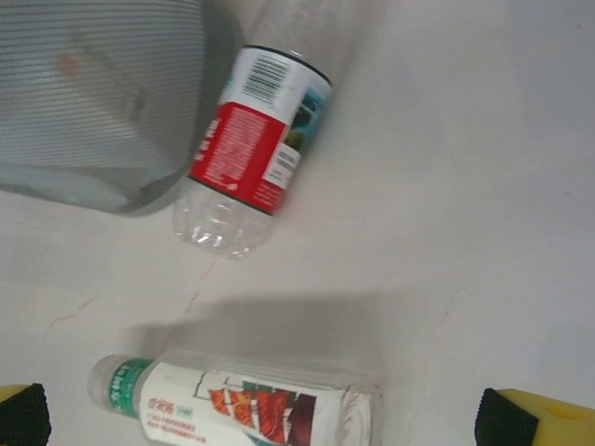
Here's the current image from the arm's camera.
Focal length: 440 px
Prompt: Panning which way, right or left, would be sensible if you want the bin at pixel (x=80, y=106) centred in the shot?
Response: left

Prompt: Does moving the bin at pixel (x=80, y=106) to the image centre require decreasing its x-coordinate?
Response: no

